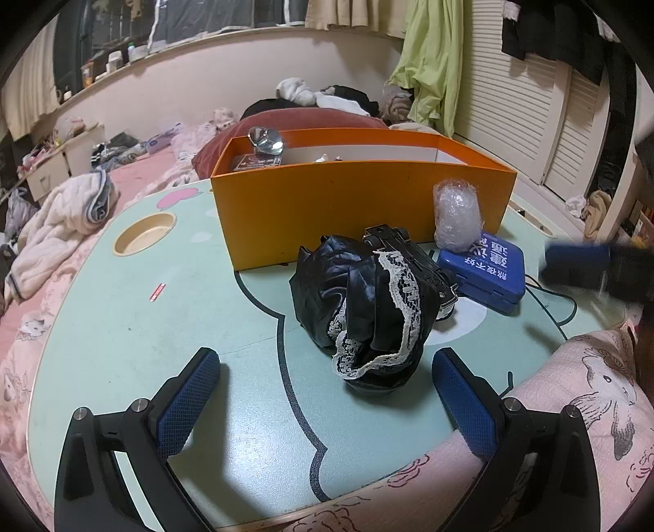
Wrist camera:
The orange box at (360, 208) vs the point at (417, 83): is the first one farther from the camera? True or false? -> False
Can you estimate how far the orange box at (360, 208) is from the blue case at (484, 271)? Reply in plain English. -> Looks like 8.8 cm.
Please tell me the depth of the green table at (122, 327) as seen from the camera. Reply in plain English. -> 12.4 cm.
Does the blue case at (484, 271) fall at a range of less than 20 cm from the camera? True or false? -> True
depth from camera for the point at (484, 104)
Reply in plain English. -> 68.7 cm, roughly.
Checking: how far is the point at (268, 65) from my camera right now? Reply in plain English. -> Roughly 94.0 cm from the viewpoint.
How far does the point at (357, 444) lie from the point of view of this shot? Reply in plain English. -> Looks like 8.7 cm.
